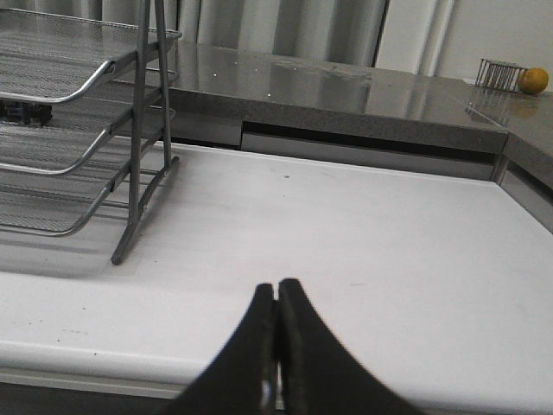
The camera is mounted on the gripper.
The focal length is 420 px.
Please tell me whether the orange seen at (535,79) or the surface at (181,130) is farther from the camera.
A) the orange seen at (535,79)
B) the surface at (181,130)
A) the orange seen at (535,79)

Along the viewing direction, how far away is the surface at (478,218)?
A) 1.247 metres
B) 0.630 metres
B) 0.630 metres

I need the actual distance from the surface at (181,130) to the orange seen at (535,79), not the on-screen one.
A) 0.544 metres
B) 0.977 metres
B) 0.977 metres

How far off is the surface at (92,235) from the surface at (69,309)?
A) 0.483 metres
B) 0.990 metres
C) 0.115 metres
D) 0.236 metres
C) 0.115 metres

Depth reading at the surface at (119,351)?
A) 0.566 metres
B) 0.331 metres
B) 0.331 metres

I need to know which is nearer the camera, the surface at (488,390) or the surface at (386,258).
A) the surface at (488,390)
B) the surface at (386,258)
A) the surface at (488,390)

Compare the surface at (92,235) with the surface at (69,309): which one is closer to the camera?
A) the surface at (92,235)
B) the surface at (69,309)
B) the surface at (69,309)

